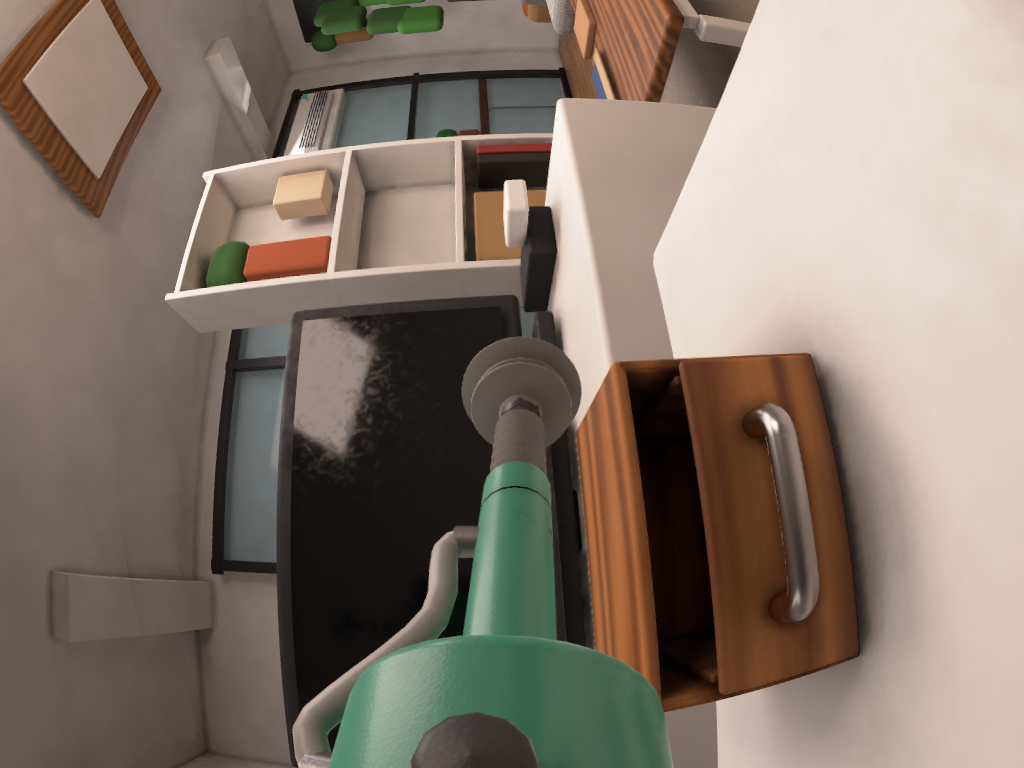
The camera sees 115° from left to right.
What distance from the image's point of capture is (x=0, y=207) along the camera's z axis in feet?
4.116

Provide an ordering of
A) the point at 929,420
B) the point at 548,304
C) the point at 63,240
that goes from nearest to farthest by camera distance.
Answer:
1. the point at 929,420
2. the point at 548,304
3. the point at 63,240

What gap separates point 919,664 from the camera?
0.494ft

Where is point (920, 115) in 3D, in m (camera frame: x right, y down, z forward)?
(0.168, -0.110, 0.141)

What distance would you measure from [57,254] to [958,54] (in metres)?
2.824

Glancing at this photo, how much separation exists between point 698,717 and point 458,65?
5.422m

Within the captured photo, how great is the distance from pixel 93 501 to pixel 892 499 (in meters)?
2.872

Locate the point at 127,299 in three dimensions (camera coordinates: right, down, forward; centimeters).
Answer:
(-215.7, -47.4, 226.6)

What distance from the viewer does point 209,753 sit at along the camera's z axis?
7.489 feet

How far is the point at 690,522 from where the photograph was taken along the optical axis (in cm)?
32.7

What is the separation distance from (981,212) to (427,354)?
1.142m

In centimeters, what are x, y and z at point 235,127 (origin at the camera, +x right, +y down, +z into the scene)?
(-230.7, -214.0, 344.6)

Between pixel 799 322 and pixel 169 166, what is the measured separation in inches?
141.90

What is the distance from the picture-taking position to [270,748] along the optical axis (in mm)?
2365

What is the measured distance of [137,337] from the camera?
7.775 ft

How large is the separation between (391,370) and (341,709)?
1.145 meters

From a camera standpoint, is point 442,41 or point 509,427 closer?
point 509,427

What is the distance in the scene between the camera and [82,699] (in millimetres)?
1442

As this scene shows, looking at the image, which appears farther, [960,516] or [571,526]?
[571,526]

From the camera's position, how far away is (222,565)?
2637 mm

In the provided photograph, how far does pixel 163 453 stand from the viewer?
8.465 ft

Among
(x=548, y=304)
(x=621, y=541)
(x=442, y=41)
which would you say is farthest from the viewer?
(x=442, y=41)

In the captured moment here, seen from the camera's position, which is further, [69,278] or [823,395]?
[69,278]
